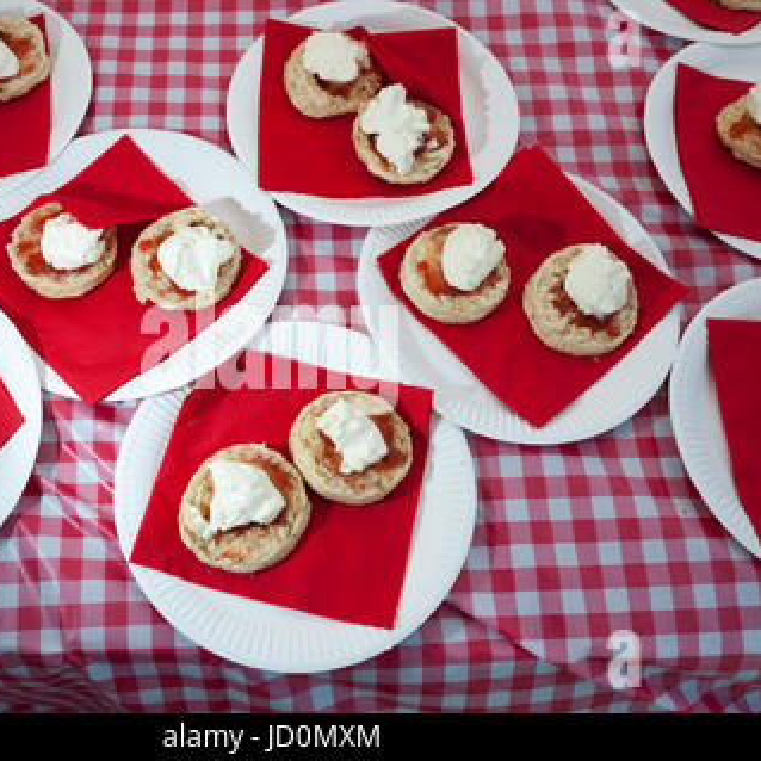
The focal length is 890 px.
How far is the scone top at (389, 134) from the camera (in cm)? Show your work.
Edges: (359, 111), (413, 166)
Real size ~ 5.6 cm
Size in the image = sqrt((413 - 359)**2 + (166 - 111)**2) = 77 px
Distance from the camera = focal length * real size / size in the image = 890 * 5.6 / 77 = 64.7 cm
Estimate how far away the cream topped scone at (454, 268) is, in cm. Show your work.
Edges: (398, 275), (510, 275)
Real size ~ 7.8 cm
Size in the image = 510 - 398 = 112 px
Distance from the camera = focal length * real size / size in the image = 890 * 7.8 / 112 = 62.0 cm
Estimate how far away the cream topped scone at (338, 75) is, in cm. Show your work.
Edges: (283, 79), (382, 79)
Real size ~ 7.7 cm
Size in the image = 382 - 283 = 99 px
Distance from the camera = focal length * real size / size in the image = 890 * 7.7 / 99 = 69.2 cm
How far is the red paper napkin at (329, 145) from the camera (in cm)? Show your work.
Edges: (258, 109), (462, 109)
Real size ~ 15.8 cm
Size in the image = 462 - 258 = 204 px
Distance from the camera = focal length * real size / size in the image = 890 * 15.8 / 204 = 68.9 cm
